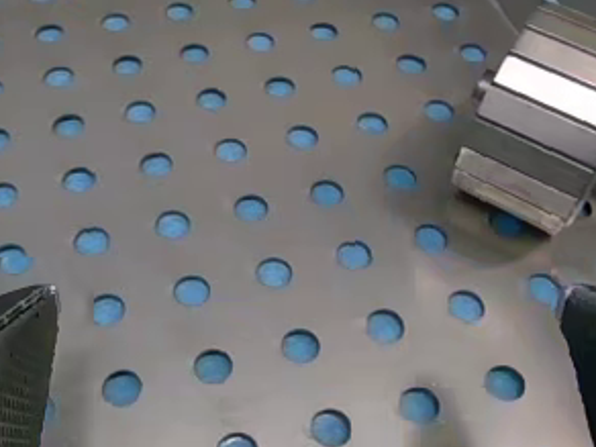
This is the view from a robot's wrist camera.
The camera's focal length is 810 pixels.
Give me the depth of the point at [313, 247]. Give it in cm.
around 14.3 cm
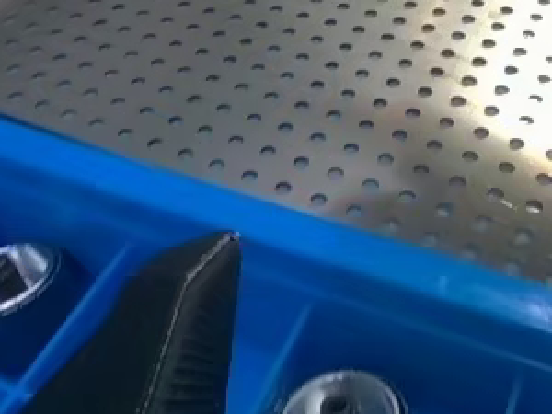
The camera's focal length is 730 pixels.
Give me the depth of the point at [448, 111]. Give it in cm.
around 30.0 cm
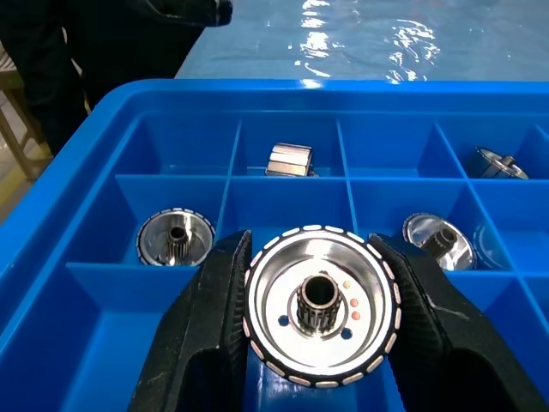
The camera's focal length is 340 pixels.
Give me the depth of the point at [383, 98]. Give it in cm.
around 17.3 cm
